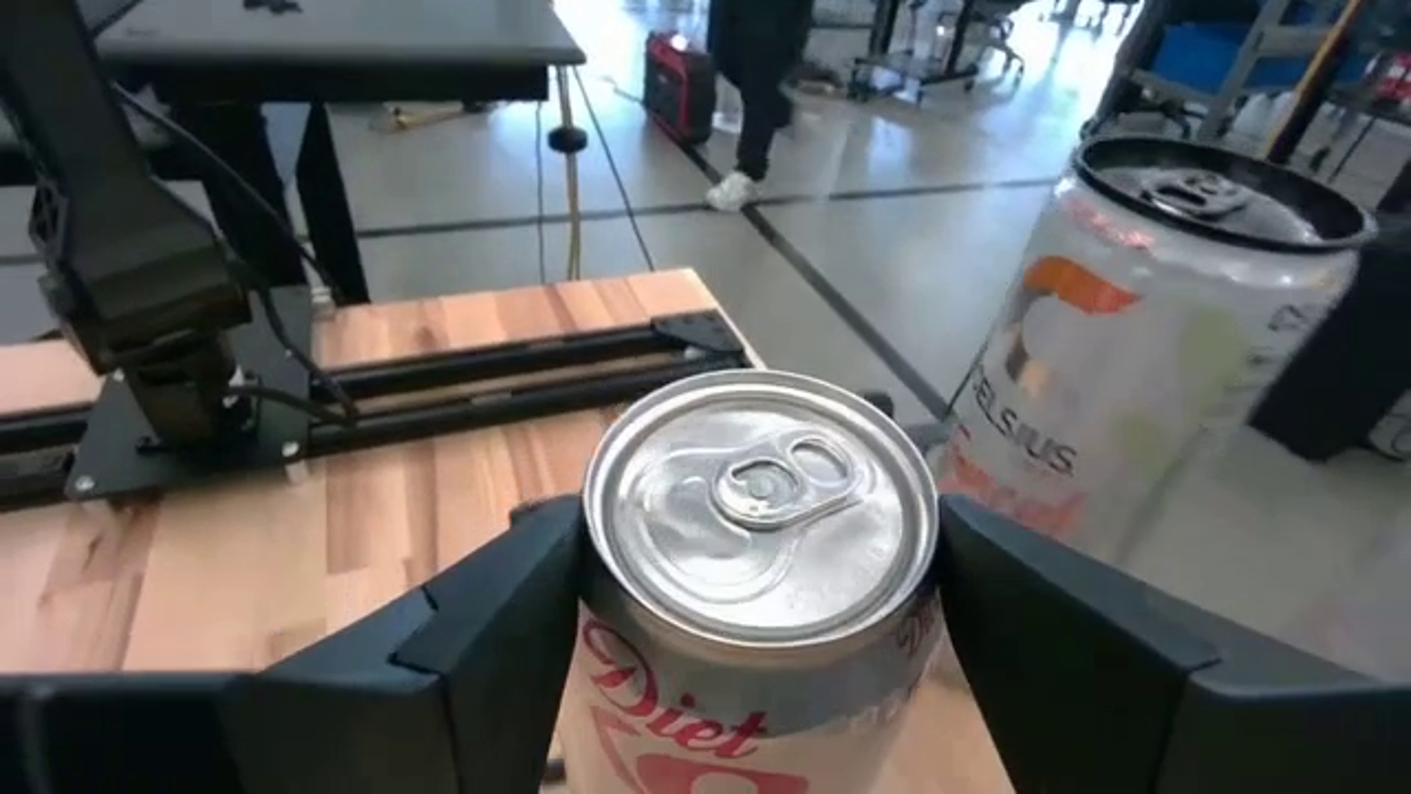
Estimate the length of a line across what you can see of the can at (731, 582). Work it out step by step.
Actual size ~ 4.9 cm
Edges: (587, 582), (935, 582)
Size in pixels = 935 - 587 = 348 px
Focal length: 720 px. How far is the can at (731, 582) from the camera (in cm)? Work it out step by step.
Distance = focal length * actual size / size in pixels = 720 * 4.9 / 348 = 10.1 cm
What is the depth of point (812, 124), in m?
3.75
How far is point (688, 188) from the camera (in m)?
2.99
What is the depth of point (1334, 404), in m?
1.88
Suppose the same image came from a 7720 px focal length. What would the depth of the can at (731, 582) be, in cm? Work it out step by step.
Distance = focal length * actual size / size in pixels = 7720 * 4.9 / 348 = 108.7 cm
